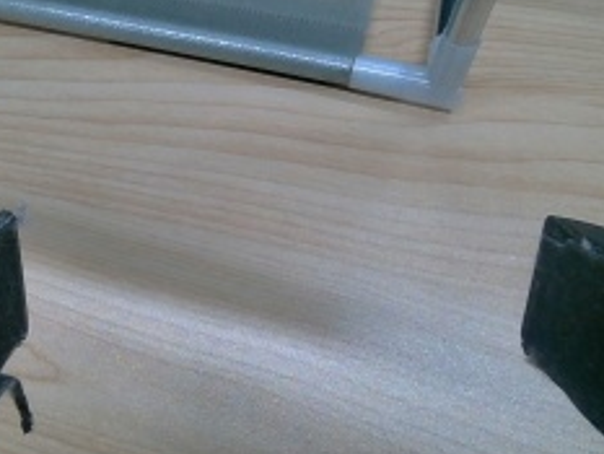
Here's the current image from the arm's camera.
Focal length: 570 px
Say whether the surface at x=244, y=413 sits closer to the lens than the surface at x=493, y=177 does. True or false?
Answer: true
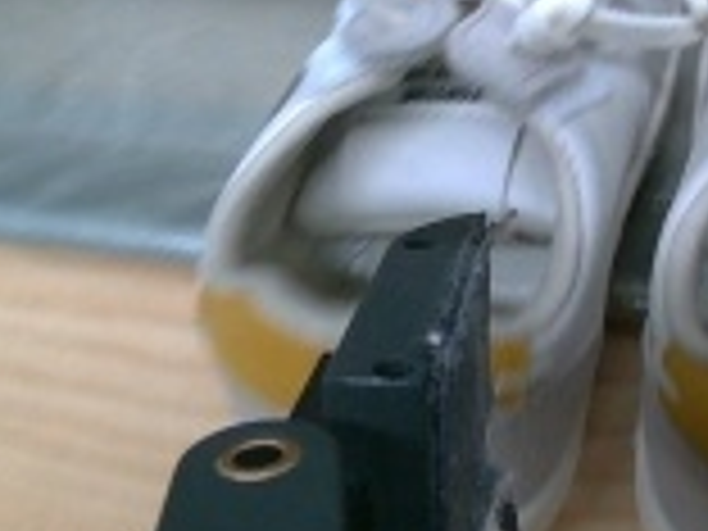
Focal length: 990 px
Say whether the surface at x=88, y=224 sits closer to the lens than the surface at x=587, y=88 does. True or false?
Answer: false
